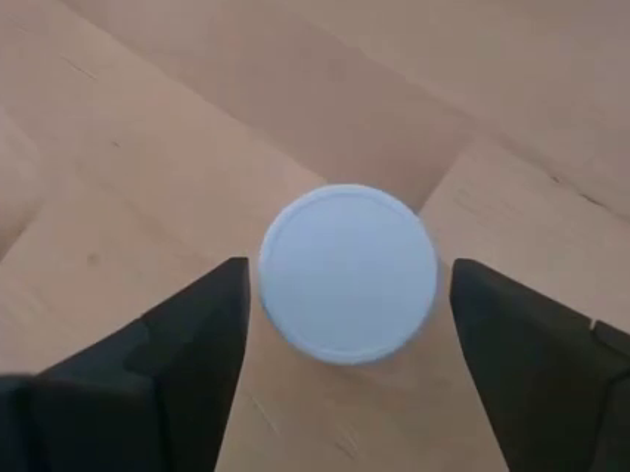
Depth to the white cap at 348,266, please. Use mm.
113 millimeters from the camera.
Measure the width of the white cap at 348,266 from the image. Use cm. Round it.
I'd estimate 4 centimeters.
